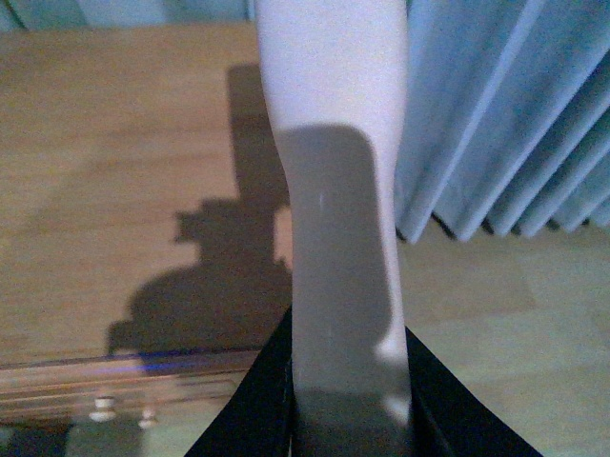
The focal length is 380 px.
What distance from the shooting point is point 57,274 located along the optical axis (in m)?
0.27

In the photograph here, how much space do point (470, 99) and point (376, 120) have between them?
0.54m

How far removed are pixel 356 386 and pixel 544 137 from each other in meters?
0.74

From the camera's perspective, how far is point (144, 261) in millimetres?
272

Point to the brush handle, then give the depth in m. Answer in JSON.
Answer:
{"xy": [335, 189], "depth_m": 0.082}

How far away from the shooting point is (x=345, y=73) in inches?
3.47

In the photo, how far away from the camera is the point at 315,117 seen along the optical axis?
8.8 cm

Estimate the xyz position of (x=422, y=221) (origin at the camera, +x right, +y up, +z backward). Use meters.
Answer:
(0.242, 0.024, -0.781)

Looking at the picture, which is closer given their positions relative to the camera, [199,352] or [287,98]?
[287,98]

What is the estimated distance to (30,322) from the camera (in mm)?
247

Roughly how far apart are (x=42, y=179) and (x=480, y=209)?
72.2cm

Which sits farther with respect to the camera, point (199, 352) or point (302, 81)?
point (199, 352)

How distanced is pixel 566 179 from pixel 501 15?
15.46 inches

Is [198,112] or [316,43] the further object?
[198,112]

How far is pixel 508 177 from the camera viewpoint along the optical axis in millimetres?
679

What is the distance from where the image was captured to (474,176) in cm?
73.7

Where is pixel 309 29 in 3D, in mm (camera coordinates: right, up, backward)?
(1, 49, -91)

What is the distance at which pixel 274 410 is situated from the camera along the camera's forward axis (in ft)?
0.21

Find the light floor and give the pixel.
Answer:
[496,314]
